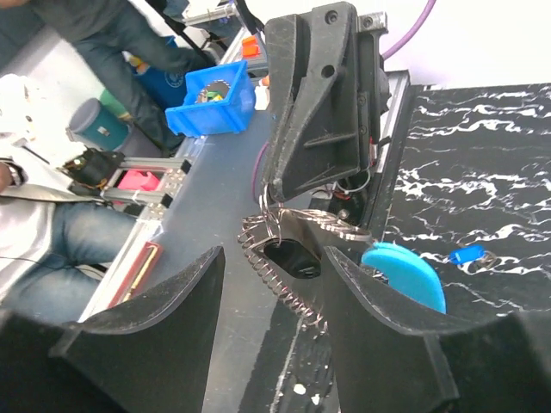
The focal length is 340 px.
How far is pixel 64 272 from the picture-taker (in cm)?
90.2

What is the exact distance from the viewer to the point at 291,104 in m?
0.193

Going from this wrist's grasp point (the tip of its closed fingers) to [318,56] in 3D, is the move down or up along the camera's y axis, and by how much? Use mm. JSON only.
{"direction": "up", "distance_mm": 108}

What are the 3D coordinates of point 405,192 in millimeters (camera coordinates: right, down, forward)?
(233, -32, 608)

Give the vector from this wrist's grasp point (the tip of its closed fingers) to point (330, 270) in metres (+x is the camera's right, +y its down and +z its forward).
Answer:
(0.022, 0.004, -0.019)

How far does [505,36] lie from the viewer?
60.9cm

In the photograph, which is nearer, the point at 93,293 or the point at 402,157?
the point at 402,157

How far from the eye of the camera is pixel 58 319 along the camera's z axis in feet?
2.718

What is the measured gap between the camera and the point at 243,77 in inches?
33.69

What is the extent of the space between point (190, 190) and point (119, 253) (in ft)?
0.880

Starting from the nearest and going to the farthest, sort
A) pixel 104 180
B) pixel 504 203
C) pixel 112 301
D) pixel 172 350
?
pixel 172 350, pixel 504 203, pixel 112 301, pixel 104 180

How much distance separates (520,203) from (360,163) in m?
0.438

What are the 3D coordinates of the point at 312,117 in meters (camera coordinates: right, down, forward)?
(0.020, -0.051, 0.186)

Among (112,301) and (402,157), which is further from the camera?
(112,301)

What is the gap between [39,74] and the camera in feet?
6.316

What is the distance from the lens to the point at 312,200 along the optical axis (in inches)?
26.85

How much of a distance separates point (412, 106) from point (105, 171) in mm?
848

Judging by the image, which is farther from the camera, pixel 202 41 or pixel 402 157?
pixel 202 41

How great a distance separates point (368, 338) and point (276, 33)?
18.9 cm

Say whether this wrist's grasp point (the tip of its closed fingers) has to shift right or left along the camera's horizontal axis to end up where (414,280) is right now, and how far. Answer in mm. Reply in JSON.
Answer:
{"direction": "right", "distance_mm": 72}

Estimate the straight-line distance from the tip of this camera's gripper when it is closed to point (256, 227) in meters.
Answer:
0.050

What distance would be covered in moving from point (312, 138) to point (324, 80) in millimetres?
32

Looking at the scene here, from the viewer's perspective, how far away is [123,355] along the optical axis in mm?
53

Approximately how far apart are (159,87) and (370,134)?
2.309 m

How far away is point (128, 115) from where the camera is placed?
7.101ft

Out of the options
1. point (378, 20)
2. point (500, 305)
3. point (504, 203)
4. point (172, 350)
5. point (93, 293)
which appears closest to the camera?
point (172, 350)

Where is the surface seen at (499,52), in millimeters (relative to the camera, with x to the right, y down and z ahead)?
(425, -300, 634)
